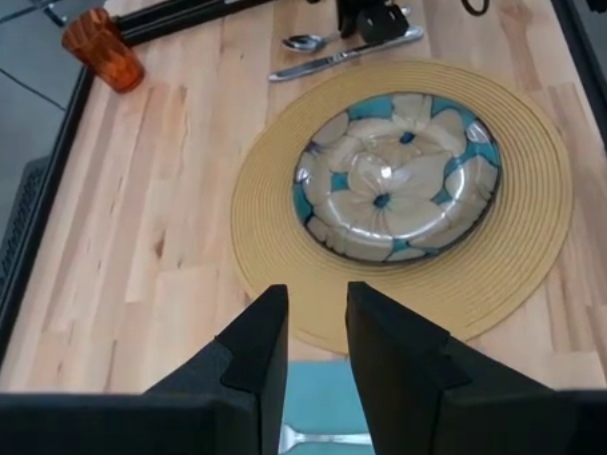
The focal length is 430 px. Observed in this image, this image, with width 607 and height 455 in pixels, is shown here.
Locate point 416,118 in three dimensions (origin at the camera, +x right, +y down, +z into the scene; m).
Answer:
(0.128, -0.125, 0.502)

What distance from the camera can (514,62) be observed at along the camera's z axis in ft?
1.679

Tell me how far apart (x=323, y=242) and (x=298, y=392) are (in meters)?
0.150

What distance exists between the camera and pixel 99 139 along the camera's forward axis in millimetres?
696

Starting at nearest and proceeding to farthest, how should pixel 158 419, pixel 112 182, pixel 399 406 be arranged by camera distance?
pixel 158 419, pixel 399 406, pixel 112 182

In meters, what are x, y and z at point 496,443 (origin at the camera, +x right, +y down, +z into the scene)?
(0.020, 0.023, 0.046)

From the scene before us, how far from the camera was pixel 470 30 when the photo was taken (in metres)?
0.555

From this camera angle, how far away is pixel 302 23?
2.181ft

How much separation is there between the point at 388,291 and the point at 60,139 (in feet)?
2.016

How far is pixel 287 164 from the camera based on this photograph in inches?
21.48

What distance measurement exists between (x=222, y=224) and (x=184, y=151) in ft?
0.500

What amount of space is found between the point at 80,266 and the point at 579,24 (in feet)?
2.269

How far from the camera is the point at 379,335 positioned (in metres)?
0.078

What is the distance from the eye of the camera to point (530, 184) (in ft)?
1.433

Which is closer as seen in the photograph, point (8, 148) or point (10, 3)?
point (8, 148)

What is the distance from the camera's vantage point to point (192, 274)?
0.519 meters

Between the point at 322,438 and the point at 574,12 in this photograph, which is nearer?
the point at 322,438

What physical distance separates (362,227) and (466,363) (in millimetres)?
399

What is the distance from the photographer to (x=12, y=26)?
117.45 inches

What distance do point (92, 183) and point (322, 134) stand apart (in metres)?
0.377

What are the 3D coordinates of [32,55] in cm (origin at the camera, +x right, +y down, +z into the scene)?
(-176.3, -112.1, 268.0)

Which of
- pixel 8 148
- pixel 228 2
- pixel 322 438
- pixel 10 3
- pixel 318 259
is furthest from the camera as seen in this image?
pixel 10 3

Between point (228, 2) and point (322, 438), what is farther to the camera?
point (228, 2)
